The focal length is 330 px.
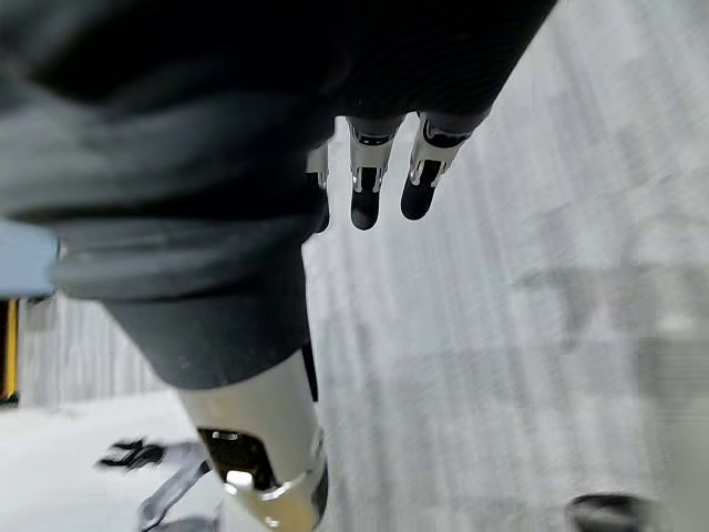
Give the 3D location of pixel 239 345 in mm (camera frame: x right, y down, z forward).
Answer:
(-19, 12, 60)

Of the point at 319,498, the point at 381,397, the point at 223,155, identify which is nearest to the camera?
the point at 223,155

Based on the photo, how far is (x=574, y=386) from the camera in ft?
1.441

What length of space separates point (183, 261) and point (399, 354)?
22.55 inches

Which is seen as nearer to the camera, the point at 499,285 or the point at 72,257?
the point at 72,257

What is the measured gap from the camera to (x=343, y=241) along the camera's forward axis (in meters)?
0.690

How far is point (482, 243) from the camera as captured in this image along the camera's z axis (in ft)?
1.732

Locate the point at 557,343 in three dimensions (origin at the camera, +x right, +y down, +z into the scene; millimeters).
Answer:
(294, 90, 455)

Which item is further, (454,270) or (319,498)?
(454,270)

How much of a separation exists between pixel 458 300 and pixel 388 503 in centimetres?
37.5

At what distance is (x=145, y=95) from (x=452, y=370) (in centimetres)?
56.0

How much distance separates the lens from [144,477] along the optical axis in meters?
0.478

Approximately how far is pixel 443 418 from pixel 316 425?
517mm

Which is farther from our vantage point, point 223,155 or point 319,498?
point 319,498

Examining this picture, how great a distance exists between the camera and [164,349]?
5.8 centimetres

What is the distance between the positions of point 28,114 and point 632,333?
555 millimetres

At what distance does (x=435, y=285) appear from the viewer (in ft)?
1.859

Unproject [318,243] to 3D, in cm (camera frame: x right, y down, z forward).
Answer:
(-5.8, -7.7, 72.8)

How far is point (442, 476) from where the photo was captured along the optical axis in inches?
20.71

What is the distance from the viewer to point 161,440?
1.663 feet

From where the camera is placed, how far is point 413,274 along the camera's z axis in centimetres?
59.3

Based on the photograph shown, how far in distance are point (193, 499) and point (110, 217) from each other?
0.637 meters

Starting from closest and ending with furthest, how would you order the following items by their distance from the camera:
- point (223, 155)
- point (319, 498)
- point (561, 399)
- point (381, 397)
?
point (223, 155), point (319, 498), point (561, 399), point (381, 397)
